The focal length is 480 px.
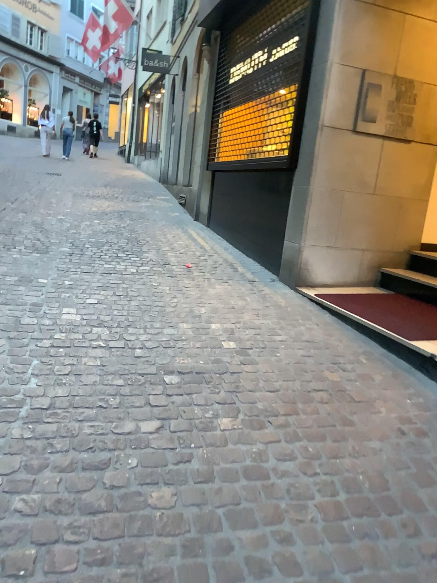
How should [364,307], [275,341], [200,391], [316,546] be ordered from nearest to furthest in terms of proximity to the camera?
[316,546] → [200,391] → [275,341] → [364,307]

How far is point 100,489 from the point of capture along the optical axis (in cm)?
162

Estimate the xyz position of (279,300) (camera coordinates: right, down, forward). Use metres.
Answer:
(0.51, 0.13, 3.92)

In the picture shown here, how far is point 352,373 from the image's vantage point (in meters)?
2.71

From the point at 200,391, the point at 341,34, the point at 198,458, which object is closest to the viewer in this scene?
the point at 198,458

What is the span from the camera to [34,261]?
4.17m

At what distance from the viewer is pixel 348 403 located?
2.38m

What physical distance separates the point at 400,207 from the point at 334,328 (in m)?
1.72

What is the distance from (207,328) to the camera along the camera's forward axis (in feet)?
10.4

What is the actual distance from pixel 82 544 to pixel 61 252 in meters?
3.52

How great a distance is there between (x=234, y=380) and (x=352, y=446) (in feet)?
2.27

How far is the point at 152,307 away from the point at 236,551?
84.7 inches

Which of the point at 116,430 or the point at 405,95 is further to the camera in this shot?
the point at 405,95

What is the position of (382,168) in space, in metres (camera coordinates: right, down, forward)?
(1.48, -1.05, 4.34)

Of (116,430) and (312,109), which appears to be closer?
(116,430)

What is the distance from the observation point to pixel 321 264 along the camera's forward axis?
14.4 feet

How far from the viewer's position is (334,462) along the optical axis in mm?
1917

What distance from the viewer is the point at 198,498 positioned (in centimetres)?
163

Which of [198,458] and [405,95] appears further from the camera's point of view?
[405,95]

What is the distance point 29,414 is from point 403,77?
3.97 metres

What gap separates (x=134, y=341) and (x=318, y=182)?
7.62 ft

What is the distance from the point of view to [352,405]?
7.74 feet

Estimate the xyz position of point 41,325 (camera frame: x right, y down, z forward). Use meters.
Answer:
(-1.05, 0.24, 2.87)
